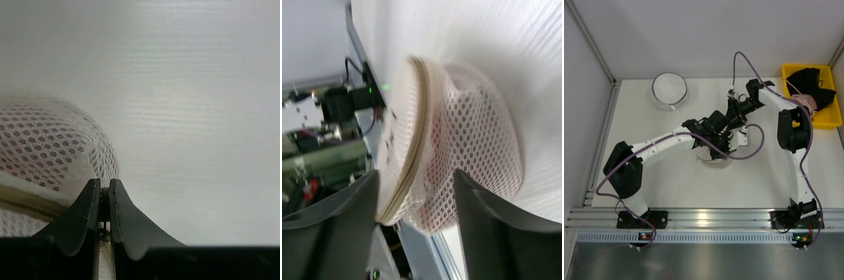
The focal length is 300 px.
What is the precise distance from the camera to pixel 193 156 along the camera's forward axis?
25.6 cm

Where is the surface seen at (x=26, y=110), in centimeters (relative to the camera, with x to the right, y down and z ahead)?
(-8.9, -2.3, 22.5)

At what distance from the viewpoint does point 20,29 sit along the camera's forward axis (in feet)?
0.713

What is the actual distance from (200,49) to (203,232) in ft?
0.514

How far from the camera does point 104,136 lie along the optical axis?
24.1 centimetres

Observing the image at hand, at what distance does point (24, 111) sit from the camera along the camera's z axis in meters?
0.224

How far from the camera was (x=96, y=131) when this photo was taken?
0.238 meters

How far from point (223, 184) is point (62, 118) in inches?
5.81

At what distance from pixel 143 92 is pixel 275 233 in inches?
6.95

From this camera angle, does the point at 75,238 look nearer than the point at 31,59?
Yes

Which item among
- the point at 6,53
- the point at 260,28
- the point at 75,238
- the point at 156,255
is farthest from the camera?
the point at 260,28

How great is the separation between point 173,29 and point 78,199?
170mm

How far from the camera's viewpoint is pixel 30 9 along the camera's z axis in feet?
0.707

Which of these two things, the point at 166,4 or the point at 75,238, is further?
the point at 166,4

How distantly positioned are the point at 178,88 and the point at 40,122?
111 millimetres

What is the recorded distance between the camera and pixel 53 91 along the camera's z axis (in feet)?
0.753

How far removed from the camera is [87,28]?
0.224m

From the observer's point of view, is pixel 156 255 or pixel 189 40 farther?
pixel 189 40

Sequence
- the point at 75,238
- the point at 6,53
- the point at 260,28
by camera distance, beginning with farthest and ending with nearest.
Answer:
the point at 260,28 > the point at 6,53 > the point at 75,238

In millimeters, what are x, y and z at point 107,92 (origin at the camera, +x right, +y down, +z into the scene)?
(-26, -37, 236)

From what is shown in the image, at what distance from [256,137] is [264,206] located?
6.4 cm

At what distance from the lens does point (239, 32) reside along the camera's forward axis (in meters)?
0.241

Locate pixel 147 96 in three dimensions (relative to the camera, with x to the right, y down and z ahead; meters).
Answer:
(0.005, -0.034, 0.241)
